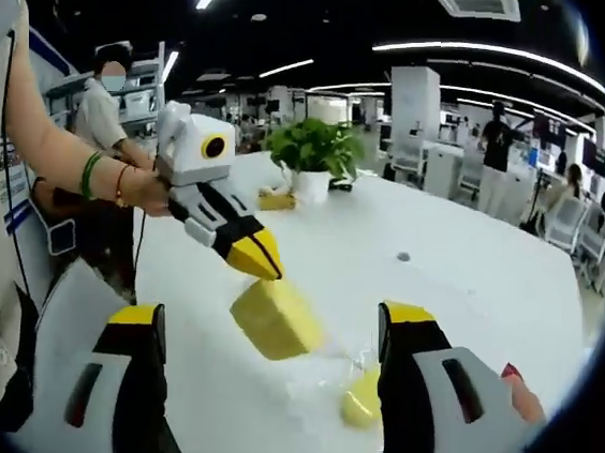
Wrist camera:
If a short strip of tape had to go all the way around its width, which is it more likely to reach around, the green plant or the yellow silicone block seen at [273, 313]?
=> The yellow silicone block.
If detections are sorted by top-left-origin y in ascending order, which comes first, the yellow silicone block seen at [273, 313] or the green plant?
=> The green plant.
Suppose the green plant and the yellow silicone block seen at [273, 313] were aligned directly in front of the lens, one behind the other. Which would hide the other, the green plant or the yellow silicone block seen at [273, 313]?
=> The yellow silicone block.
If a short strip of tape had to go all the way around its width, which is it less likely to reach around, the yellow silicone block seen at [273, 313] or the green plant?
=> The green plant.
If objects in the photo were listed from top to bottom, which of the yellow silicone block seen at [273, 313] or the green plant would come later?
=> The yellow silicone block.
If the green plant were picked up and set down right beside the yellow silicone block seen at [273, 313], would it have moved mostly away from the camera or toward the camera?
=> Toward the camera.
